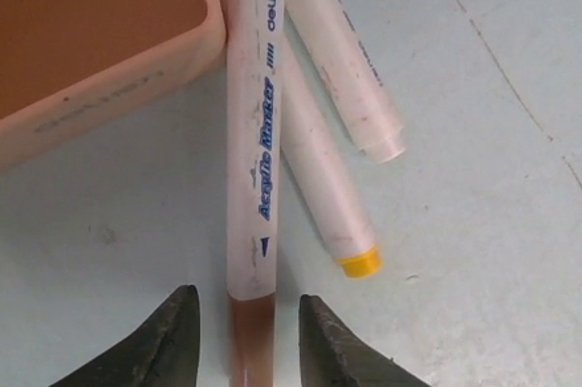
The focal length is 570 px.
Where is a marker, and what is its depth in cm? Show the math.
Position in the image: (370, 117)
Endpoints: (310, 55), (356, 32)
Apparent size = sqrt((356 - 310)**2 + (55 - 32)**2) = 51 px
Actual size ~ 1.2 cm
Depth = focal length * actual size / apparent size = 570 * 1.2 / 51 = 13.4 cm
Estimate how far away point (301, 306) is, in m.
0.14
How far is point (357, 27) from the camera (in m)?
0.15
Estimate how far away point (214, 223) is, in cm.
15.4
